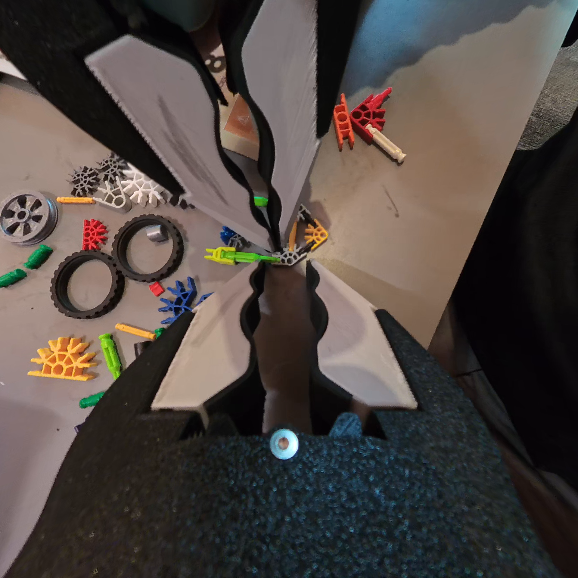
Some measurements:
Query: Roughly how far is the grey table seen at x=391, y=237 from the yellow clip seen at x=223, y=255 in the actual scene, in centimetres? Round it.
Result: Roughly 11 centimeters.
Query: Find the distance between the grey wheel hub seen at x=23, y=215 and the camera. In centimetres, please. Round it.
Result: Roughly 17 centimeters.
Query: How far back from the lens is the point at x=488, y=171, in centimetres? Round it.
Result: Roughly 16 centimeters.
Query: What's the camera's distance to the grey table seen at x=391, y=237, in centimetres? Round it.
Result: Roughly 15 centimeters.
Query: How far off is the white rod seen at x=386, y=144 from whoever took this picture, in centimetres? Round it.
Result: Roughly 16 centimeters.
